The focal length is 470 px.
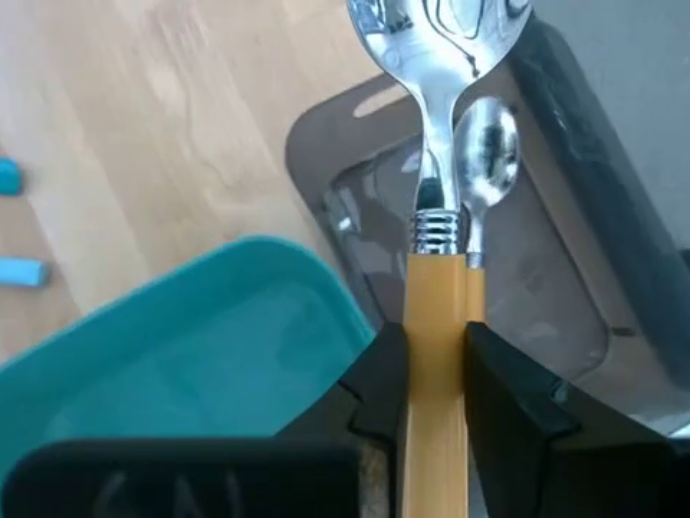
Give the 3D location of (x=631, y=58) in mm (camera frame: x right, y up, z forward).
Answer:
(744, 521, 1146)

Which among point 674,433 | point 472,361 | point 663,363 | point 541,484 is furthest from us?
point 663,363

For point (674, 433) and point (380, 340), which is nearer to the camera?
point (380, 340)

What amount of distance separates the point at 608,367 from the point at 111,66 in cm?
35.1

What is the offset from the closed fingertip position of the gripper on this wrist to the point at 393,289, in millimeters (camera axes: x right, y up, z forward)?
(9, 1, 169)

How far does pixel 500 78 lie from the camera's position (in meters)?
0.279

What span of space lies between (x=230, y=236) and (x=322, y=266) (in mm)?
105

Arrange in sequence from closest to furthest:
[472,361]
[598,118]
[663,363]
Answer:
[472,361], [598,118], [663,363]

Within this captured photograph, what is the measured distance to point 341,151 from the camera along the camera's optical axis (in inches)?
11.28

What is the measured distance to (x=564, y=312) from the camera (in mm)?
270

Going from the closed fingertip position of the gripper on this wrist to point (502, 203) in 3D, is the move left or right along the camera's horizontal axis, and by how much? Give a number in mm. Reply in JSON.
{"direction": "right", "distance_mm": 75}

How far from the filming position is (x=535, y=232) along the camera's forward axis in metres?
0.274

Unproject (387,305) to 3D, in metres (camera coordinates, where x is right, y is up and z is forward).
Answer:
(0.026, -0.028, 0.276)

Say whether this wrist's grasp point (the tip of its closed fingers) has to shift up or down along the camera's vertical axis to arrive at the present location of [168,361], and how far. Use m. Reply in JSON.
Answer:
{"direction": "down", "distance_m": 0.040}

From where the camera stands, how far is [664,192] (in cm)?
110.7

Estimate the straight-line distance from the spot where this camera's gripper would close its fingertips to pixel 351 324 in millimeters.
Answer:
139

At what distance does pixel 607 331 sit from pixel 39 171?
35.4cm

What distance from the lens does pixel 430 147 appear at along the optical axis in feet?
0.331

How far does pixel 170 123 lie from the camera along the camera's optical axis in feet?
0.963

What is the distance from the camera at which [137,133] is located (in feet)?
0.964

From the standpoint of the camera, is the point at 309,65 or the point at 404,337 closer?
the point at 404,337

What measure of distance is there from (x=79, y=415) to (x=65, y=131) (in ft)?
0.550

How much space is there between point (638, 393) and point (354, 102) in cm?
23.5

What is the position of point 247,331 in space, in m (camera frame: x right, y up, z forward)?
(-0.056, -0.042, 0.277)

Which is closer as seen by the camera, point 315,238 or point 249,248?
point 249,248

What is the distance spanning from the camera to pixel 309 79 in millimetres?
292

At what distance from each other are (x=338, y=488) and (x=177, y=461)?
0.012 metres
